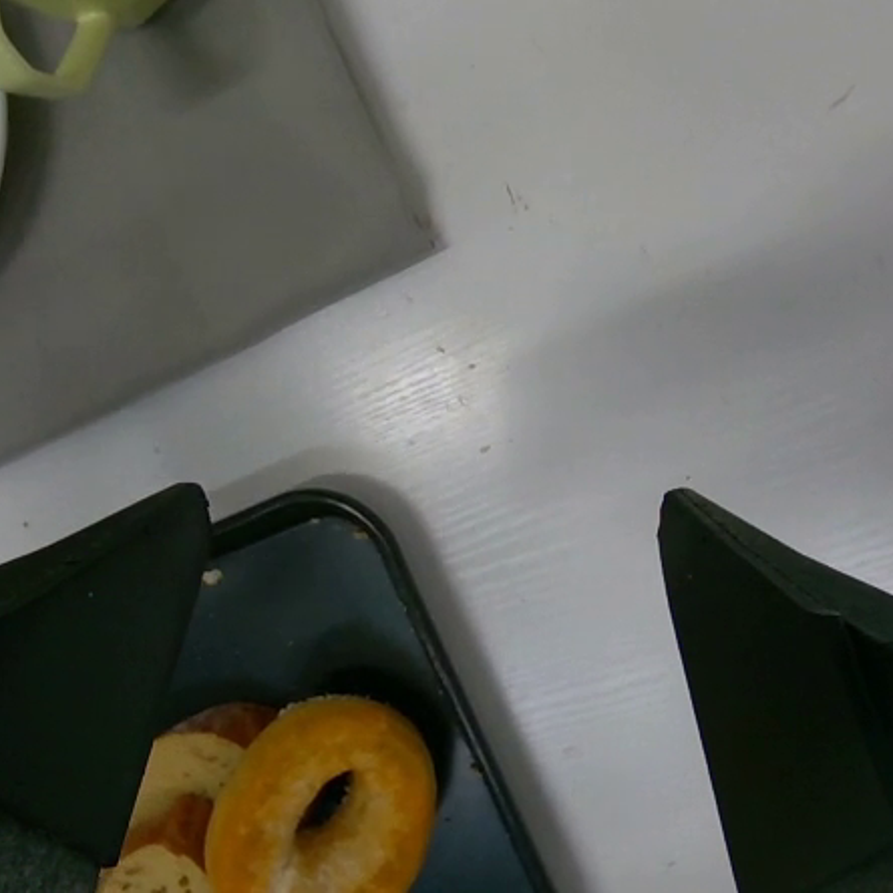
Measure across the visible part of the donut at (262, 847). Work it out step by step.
Actual span ≈ 8.3 cm
Edges: (220, 794), (435, 794)
Span in the image = 435 - 220 = 215 px
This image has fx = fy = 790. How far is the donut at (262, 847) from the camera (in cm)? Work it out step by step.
Depth = focal length × actual span / span in the image = 790 × 8.3 / 215 = 30.5 cm
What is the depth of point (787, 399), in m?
0.296
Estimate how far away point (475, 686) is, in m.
0.333
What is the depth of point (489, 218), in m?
0.309
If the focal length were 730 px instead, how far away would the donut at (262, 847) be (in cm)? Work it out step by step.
Depth = focal length × actual span / span in the image = 730 × 8.3 / 215 = 28.2 cm
